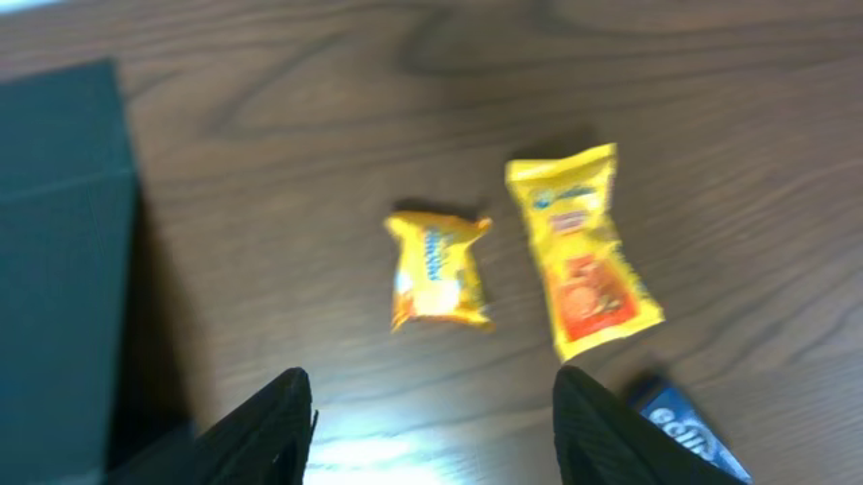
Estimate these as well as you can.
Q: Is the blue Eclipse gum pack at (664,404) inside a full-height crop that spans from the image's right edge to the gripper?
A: Yes.
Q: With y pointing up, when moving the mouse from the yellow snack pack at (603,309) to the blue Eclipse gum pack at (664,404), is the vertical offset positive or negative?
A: Negative.
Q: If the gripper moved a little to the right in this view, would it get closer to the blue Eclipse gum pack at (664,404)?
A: Yes.
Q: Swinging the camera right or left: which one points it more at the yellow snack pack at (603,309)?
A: Right.
